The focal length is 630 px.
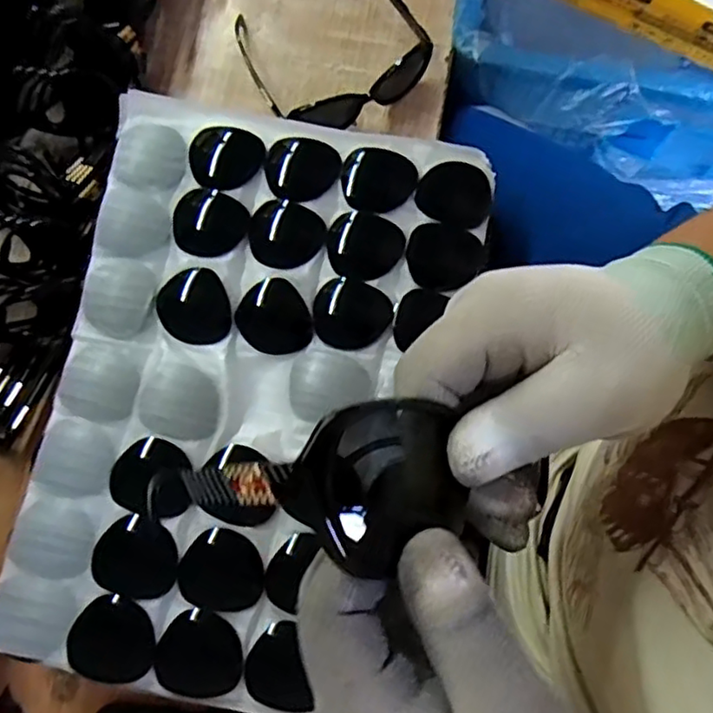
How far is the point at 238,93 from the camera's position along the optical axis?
1.865ft

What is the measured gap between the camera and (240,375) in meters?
0.436

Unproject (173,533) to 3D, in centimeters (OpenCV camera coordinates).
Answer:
(-11.6, 11.4, 41.0)

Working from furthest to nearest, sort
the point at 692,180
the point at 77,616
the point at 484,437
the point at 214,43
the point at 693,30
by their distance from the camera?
the point at 692,180
the point at 214,43
the point at 693,30
the point at 77,616
the point at 484,437

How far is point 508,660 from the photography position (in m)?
0.182

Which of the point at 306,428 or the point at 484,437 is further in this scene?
the point at 306,428

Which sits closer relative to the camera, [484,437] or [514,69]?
[484,437]

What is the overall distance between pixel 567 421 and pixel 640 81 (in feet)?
1.533

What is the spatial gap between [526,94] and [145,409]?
0.432 meters

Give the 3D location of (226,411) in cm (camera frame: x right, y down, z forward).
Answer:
(-8.6, 3.7, 42.4)

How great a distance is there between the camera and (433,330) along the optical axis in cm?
21.0

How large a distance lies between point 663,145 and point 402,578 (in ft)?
1.993

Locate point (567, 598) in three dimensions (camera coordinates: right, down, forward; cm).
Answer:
(10.9, 12.4, 31.8)

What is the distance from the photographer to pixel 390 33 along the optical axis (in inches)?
22.31

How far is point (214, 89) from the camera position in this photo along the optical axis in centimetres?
57.0

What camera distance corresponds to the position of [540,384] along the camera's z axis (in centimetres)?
20.8

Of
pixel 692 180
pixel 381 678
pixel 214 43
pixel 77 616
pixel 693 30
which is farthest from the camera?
pixel 692 180

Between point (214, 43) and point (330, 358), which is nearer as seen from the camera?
point (330, 358)

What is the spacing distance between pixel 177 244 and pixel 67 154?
18.8 cm

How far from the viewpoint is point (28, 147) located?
55.9 cm

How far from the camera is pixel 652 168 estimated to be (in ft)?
2.156

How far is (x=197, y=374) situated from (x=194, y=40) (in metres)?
0.344

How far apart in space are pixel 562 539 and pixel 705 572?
0.276 feet
